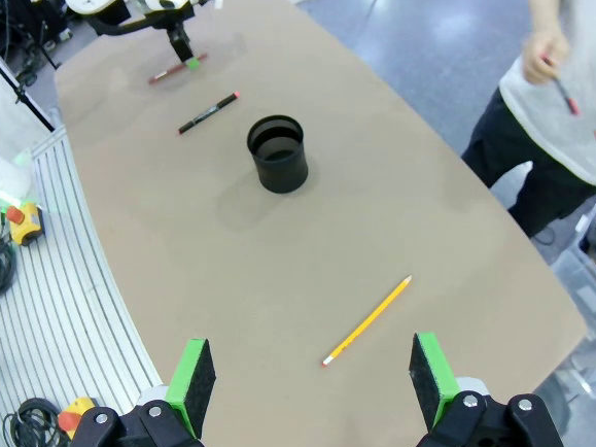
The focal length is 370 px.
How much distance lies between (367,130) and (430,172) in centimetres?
13.2

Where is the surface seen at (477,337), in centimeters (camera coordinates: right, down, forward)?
(26.2, 16.4, 48.5)

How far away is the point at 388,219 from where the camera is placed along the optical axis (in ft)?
1.859

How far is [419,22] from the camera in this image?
81.28 inches

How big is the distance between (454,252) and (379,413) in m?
0.263

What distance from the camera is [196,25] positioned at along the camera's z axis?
0.799m

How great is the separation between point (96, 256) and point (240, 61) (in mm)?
523

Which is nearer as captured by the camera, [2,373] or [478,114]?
[2,373]

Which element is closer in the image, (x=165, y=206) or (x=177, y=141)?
(x=165, y=206)

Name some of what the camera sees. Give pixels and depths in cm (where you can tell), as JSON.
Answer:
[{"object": "holder", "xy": [279, 153]}, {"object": "pencil", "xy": [367, 319], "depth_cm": 50.6}]

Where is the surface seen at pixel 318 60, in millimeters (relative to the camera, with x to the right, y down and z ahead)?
(40, -331, 709)

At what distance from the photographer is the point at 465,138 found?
169.5 centimetres

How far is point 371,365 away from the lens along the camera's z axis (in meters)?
0.488

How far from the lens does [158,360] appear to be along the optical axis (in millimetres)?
516

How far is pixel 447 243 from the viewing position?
543 mm

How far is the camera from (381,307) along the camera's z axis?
20.11 inches

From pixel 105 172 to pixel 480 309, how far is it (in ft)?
2.302

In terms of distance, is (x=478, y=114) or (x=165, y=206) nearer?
(x=165, y=206)
